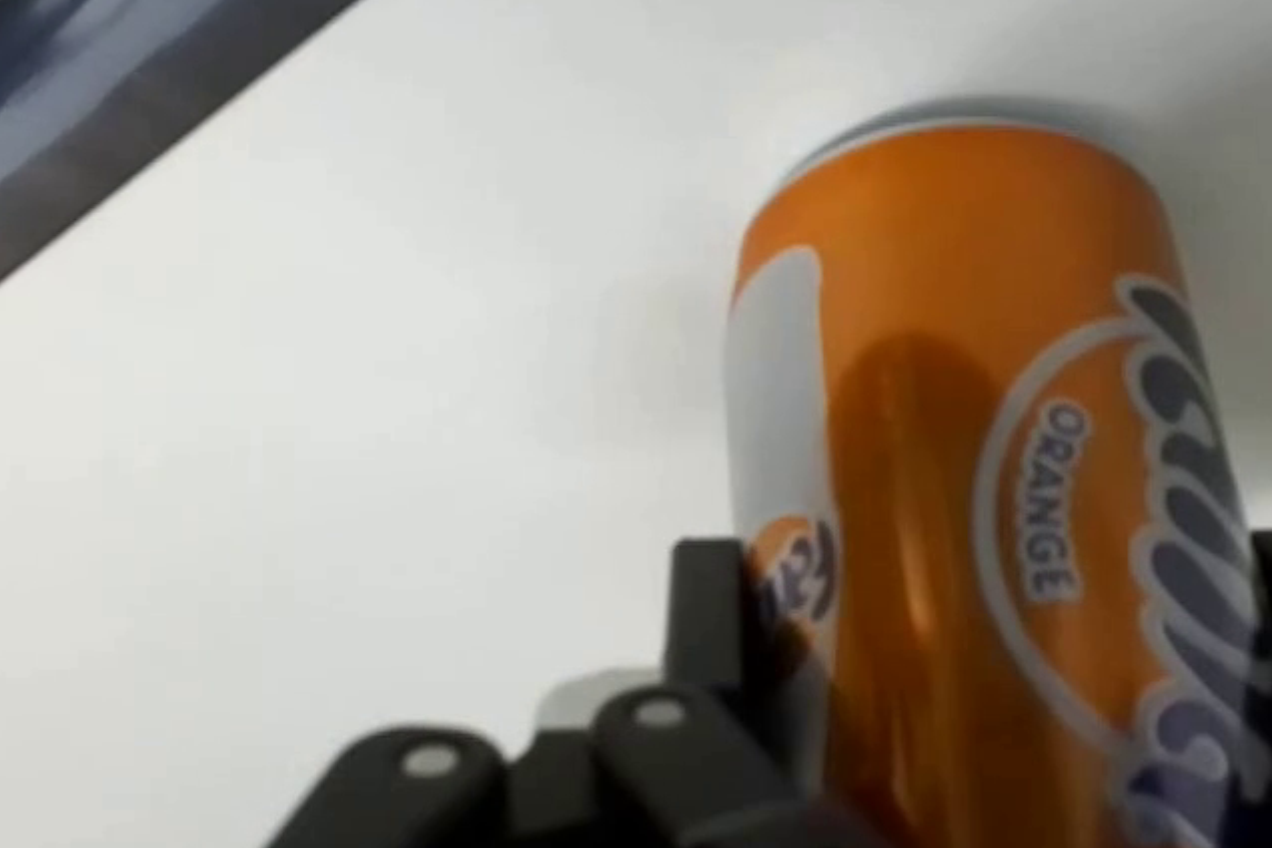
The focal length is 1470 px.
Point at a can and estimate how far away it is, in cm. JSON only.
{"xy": [990, 293], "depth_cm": 14.8}
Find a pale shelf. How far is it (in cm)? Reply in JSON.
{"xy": [329, 554], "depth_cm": 24.1}
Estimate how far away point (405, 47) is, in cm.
15.3
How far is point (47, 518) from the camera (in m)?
0.223
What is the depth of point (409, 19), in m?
0.150
